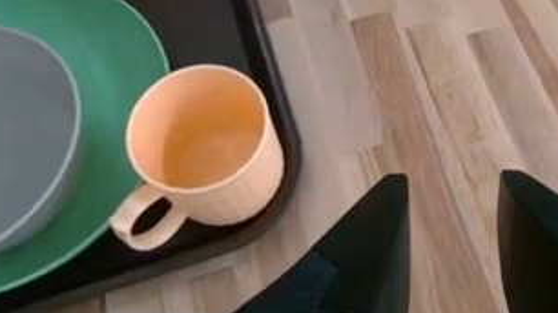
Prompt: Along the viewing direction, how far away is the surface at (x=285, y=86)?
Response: Approximately 48.4 cm

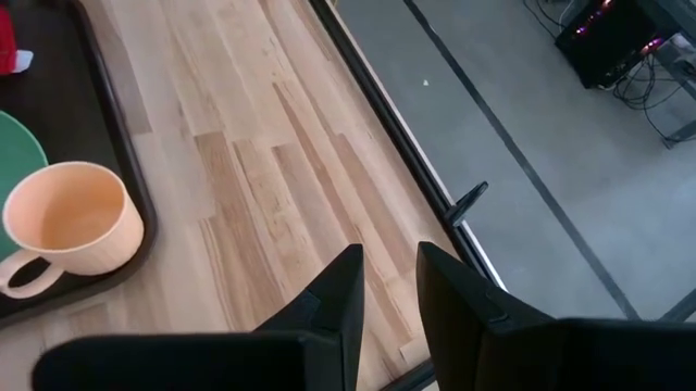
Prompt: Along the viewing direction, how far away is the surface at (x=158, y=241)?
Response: Approximately 39.2 cm

